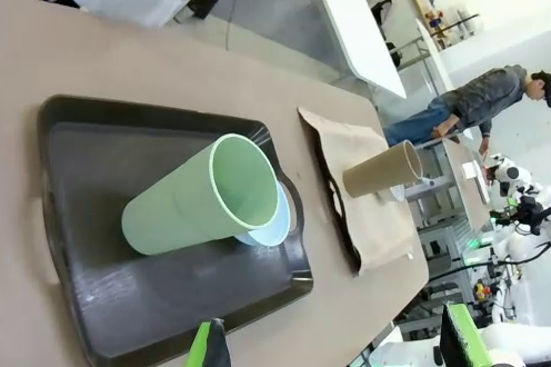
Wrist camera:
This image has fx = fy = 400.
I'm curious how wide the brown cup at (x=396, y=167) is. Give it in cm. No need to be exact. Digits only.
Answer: 7
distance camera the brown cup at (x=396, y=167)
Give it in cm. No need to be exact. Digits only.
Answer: 80
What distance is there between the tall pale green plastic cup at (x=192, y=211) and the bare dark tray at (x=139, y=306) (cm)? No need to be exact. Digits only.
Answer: 14
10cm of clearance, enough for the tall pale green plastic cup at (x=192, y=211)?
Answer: yes
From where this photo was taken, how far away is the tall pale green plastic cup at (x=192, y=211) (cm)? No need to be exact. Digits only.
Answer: 33
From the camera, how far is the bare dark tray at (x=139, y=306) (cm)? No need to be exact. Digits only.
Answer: 39
